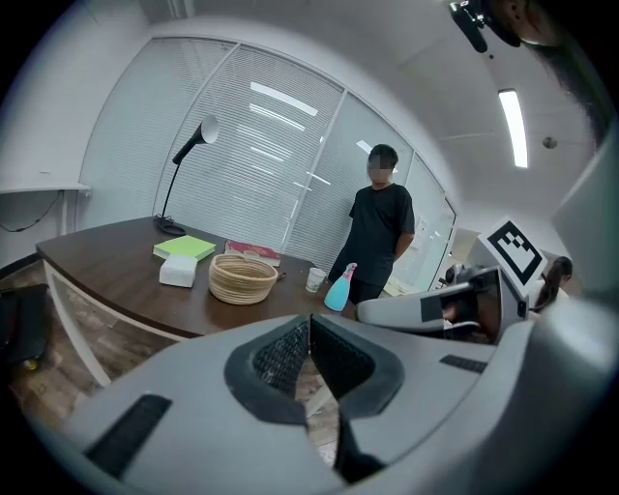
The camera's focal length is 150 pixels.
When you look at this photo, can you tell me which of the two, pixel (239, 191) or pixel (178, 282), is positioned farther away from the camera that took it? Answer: Pixel (239, 191)
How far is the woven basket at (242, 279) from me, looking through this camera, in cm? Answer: 34.2 cm
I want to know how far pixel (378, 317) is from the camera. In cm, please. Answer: 10.3 cm
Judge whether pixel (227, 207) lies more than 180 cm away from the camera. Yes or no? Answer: No
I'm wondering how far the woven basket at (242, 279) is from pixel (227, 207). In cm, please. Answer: 80.9 cm
